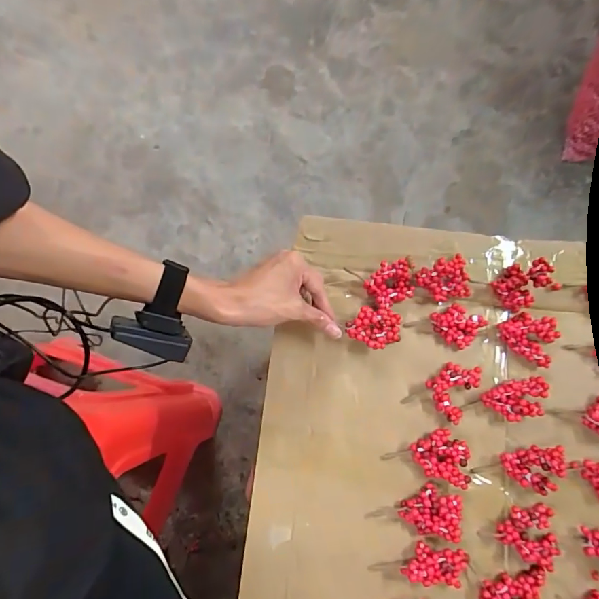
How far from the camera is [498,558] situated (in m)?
0.447

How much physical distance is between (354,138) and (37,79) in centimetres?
80.9

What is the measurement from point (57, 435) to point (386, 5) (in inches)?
51.14

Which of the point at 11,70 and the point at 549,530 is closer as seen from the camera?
the point at 549,530

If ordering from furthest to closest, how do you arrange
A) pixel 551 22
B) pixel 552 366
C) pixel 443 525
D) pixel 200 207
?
pixel 551 22 → pixel 200 207 → pixel 552 366 → pixel 443 525

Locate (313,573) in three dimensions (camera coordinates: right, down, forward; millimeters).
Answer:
(14, 277, 439)

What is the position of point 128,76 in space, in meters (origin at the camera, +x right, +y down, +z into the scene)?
(-0.430, -0.559, 1.090)

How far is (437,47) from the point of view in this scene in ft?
3.782

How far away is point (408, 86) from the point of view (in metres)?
1.116

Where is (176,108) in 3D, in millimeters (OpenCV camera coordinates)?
(-303, -472, 1074)

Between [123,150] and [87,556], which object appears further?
[123,150]

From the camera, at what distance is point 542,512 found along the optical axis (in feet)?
1.465

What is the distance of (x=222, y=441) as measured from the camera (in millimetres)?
911

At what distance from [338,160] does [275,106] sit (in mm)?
218

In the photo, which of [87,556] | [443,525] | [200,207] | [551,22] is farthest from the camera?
[551,22]

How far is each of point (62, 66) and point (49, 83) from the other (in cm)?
5.6

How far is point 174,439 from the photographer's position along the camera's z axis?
29.03 inches

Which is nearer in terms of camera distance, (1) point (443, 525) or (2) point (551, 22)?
(1) point (443, 525)

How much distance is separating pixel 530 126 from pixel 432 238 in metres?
0.817

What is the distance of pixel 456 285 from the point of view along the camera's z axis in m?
0.495

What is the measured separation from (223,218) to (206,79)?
364 mm

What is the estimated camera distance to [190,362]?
3.131ft

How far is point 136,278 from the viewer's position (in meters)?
0.381
